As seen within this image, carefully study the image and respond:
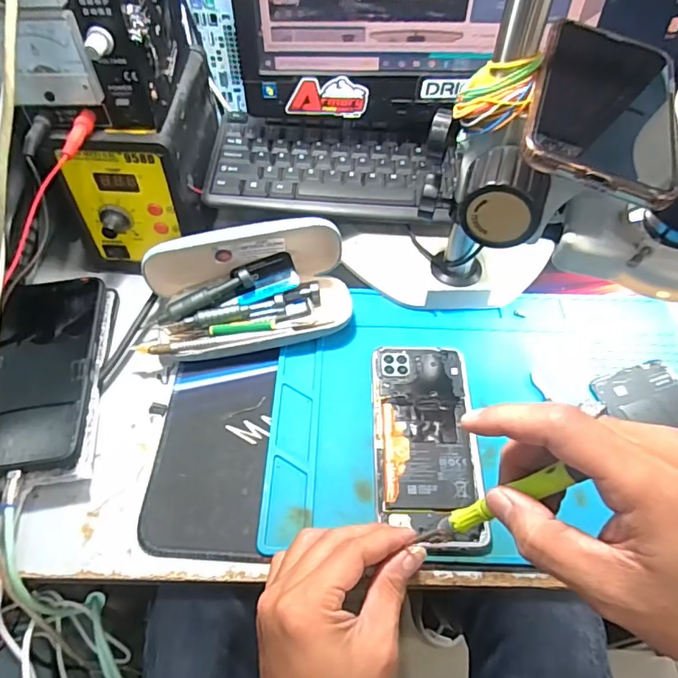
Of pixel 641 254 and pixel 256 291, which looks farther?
pixel 256 291

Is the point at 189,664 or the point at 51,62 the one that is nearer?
the point at 51,62

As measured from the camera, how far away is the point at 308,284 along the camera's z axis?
0.45 meters

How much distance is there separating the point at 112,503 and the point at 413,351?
24.9cm

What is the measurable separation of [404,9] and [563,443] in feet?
1.19

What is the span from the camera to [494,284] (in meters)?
0.47

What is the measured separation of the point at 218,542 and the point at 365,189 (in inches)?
12.60

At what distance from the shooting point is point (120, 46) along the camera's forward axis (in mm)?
340

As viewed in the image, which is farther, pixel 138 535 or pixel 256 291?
pixel 256 291

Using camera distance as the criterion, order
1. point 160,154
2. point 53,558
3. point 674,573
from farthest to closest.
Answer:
point 160,154
point 53,558
point 674,573

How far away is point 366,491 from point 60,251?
0.38 m

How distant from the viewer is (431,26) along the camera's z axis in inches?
16.41

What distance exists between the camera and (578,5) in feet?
1.32

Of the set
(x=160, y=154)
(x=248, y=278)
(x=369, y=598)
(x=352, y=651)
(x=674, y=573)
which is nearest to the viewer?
(x=674, y=573)

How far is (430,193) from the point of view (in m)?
0.39

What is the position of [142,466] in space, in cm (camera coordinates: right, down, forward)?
(-14.3, 9.3, 37.9)

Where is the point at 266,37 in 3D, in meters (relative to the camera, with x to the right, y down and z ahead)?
(-0.059, -0.244, 0.423)

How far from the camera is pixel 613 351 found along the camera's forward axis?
43.7cm

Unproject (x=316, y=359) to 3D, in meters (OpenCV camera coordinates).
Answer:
(-0.019, 0.017, 0.431)

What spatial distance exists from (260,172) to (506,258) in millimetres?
237

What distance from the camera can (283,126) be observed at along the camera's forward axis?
0.52 meters

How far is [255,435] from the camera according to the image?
392 mm

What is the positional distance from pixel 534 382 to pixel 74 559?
355mm
